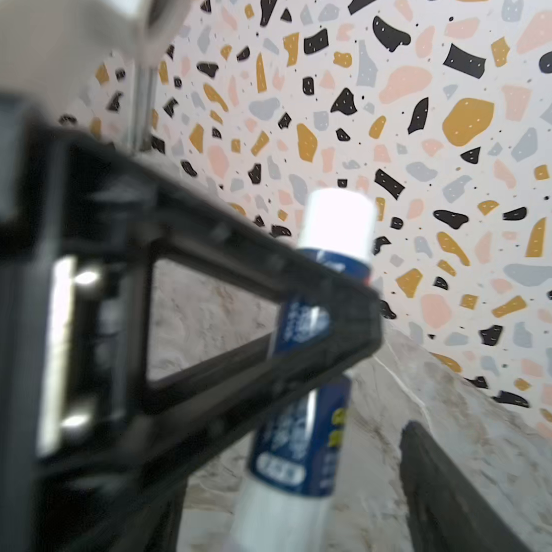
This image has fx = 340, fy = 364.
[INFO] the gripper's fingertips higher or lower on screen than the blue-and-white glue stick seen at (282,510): higher
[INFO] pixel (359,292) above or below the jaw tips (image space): above
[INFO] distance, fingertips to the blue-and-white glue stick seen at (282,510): 0.016 m
